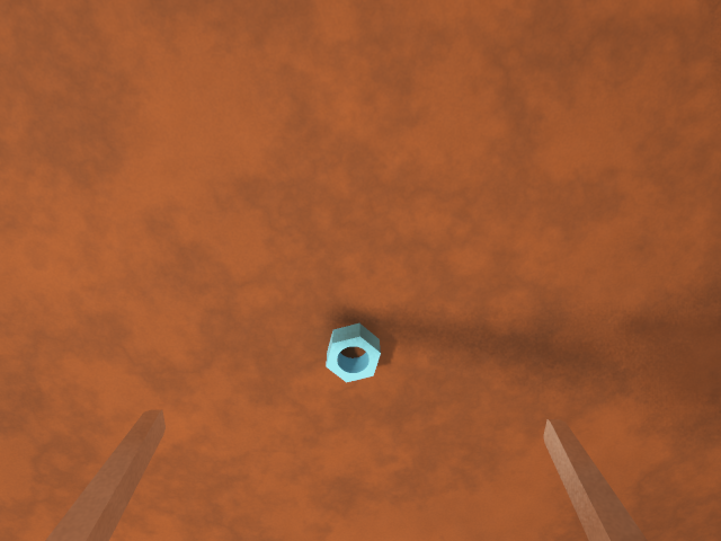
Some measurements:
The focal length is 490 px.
- Checking: how far is the nut located at (356, 364) from my camera right now? In centimeters, please. Just the number.
= 16.6
- Not the pixel distance, the real one: how far is the nut located at (356, 364) from point (83, 451)? In centimeters, please. Just the number.
= 11.0
- Is the camera closer to point (252, 232) than to point (404, 434)? Answer yes or no.
= Yes.
- Compare the depth of point (631, 424) and point (606, 77); which is closer to the camera?
= point (606, 77)
